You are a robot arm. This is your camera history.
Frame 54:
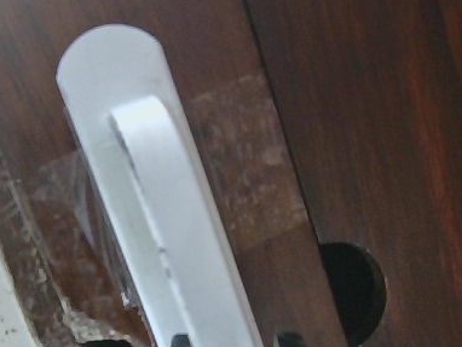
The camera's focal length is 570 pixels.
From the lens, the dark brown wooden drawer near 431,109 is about 190 millimeters away.
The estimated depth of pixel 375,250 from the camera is 189 millimeters.
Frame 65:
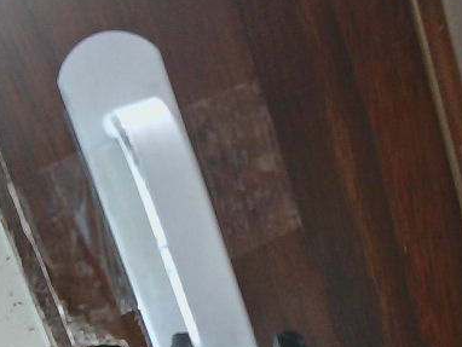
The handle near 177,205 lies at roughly 131 millimeters from the camera.
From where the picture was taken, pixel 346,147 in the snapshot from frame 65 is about 245 millimeters away.
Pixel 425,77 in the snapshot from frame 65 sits 255 millimeters from the camera.
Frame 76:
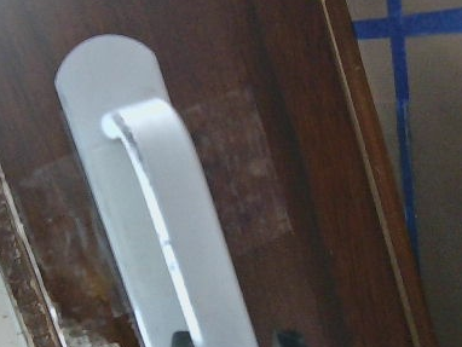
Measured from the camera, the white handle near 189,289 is 127 millimeters away.
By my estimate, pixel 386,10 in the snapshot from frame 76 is 278 millimeters from the camera.
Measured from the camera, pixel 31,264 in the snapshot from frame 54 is 158 millimeters away.
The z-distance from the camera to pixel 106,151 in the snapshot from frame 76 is 148 millimeters.
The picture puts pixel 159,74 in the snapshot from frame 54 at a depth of 154 millimeters.
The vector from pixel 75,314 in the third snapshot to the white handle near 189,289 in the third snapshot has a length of 43 millimeters.
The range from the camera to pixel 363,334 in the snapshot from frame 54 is 191 millimeters.
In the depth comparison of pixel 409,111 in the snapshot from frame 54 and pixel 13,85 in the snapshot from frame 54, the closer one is pixel 13,85 in the snapshot from frame 54.
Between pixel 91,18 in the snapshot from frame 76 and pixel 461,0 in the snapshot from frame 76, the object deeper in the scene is pixel 461,0 in the snapshot from frame 76.
